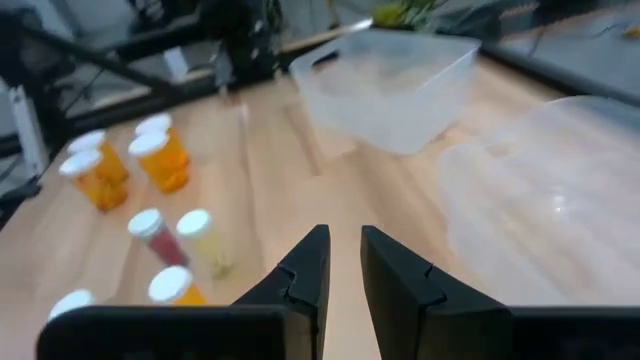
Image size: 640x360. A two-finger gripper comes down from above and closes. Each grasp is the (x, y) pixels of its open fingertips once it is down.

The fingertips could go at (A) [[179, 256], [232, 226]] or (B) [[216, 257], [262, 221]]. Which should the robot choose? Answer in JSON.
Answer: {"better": "A", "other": "finger_hits_object"}

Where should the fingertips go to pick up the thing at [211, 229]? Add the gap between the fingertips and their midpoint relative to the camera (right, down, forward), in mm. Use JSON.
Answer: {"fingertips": [[182, 262], [232, 229]], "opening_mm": 48, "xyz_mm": [-93, 54, 277]}

